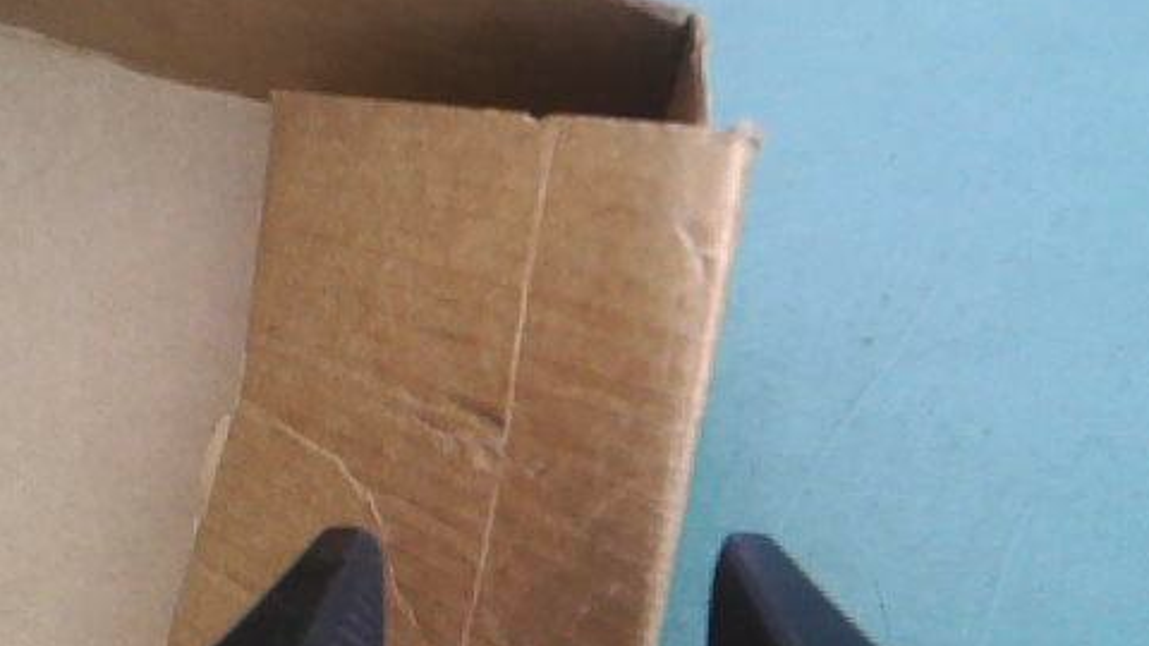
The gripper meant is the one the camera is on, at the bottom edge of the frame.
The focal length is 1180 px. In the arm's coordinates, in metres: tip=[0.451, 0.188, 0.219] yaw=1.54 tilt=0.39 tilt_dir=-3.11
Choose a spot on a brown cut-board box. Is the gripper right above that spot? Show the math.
Brown cut-board box: pixel (111, 338)
Where the gripper would land: (550, 476)
Error right in the image: about -0.093 m
Error up in the image: about 0.027 m
Image right, in the arm's axes = (cos(yaw), sin(yaw)) = (cos(1.54), sin(1.54)) = (0.031, 1.000)
Image up, in the arm's axes = (-sin(yaw), cos(yaw)) = (-1.000, 0.031)
Move = error right * image right + error up * image up = -0.093 * (0.031, 1.000) + 0.027 * (-1.000, 0.031) = (-0.030, -0.092) m
Target = tip + move = (0.451, 0.188) + (-0.030, -0.092) = (0.421, 0.096) m
Length of the move = sqrt((-0.030)^2 + (-0.092)^2) = 0.097 m
Lined up (within 0.02 m)? 0.097 >= 0.02, so no
